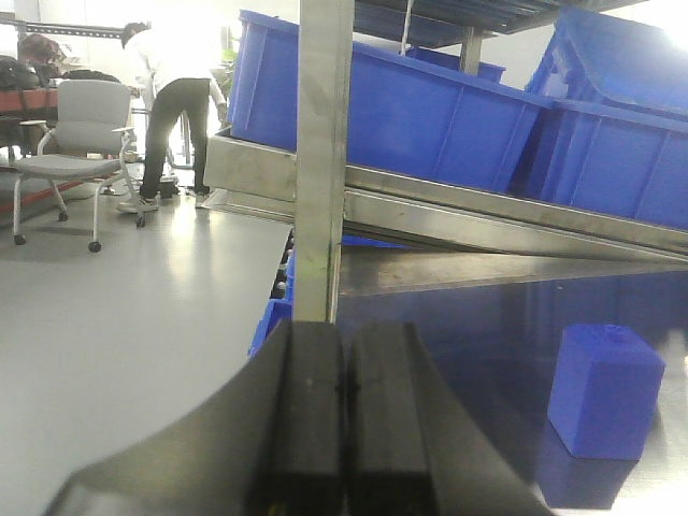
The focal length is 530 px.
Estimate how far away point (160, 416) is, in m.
1.387
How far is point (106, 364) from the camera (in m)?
1.572
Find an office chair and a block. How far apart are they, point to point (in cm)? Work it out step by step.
Office chair: pixel (81, 141), depth ≈ 272.1 cm
Block: pixel (604, 390), depth ≈ 31.1 cm
Offset across the image ≈ 155.5 cm
Depth offset = 272.1 - 31.1 = 241.0 cm
Straight-line distance = √(offset across the image² + depth offset²) = √(155.5² + 241.0²) = 286.8 cm
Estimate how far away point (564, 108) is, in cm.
74.2
